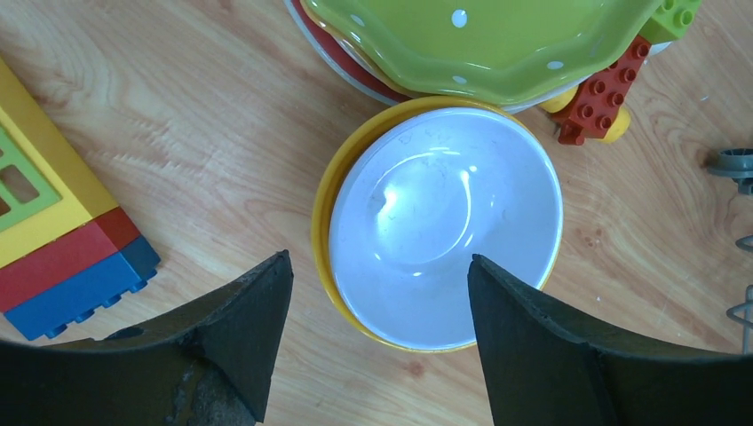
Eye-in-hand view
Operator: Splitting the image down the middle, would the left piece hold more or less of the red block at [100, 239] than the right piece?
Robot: More.
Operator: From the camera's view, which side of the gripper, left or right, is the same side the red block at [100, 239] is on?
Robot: Left.
